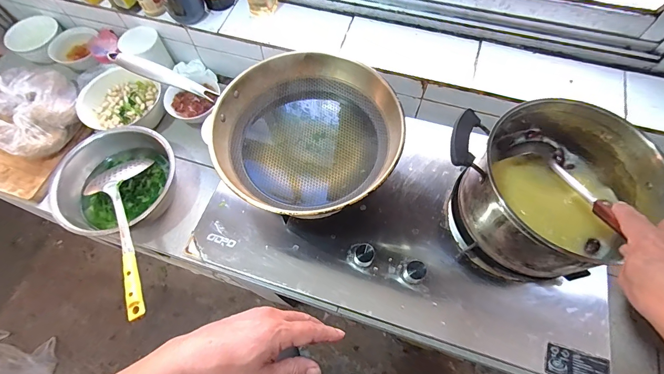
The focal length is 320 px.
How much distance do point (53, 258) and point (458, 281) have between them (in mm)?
1726

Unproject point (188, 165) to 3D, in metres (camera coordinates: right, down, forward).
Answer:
(-0.347, -0.052, 0.781)

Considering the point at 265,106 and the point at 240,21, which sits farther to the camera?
the point at 240,21

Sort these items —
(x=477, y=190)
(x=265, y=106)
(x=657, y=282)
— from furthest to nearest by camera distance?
(x=265, y=106), (x=477, y=190), (x=657, y=282)

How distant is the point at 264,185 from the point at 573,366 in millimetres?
584

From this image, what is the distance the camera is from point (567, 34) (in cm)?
66.3

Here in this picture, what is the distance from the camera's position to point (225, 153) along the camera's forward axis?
56.8cm

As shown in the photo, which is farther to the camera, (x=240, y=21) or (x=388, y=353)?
(x=388, y=353)

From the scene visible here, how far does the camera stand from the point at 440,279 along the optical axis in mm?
572

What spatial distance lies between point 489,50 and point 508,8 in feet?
0.271

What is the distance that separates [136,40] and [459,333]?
96.1 centimetres

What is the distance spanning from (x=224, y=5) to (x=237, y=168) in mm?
455

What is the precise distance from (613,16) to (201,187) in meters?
0.926

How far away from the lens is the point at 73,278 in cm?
138.7

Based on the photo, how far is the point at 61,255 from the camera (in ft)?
4.774

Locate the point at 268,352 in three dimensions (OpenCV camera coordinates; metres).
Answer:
(-0.061, 0.159, 0.310)

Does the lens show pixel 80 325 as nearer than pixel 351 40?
No

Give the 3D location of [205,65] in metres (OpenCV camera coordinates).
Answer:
(-0.342, -0.328, 0.869)

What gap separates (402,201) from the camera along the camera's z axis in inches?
25.15

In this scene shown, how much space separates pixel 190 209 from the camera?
0.745 meters

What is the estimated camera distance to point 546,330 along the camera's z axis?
1.746ft

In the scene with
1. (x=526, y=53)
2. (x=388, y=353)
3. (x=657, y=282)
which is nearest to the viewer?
(x=657, y=282)

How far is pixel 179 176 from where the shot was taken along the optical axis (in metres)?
0.772
